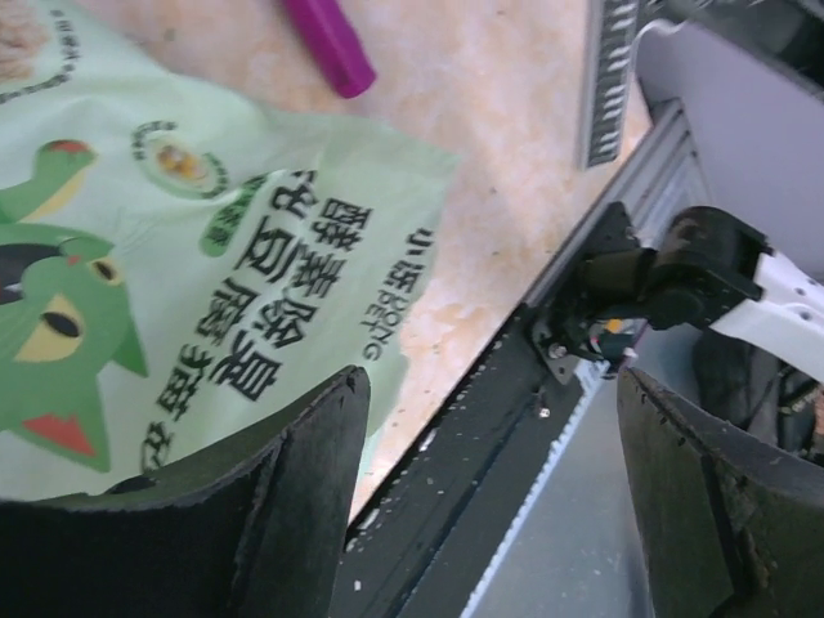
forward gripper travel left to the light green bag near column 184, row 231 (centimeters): 8.6
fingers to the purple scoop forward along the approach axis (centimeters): 22.7
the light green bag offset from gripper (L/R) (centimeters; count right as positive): -12.4
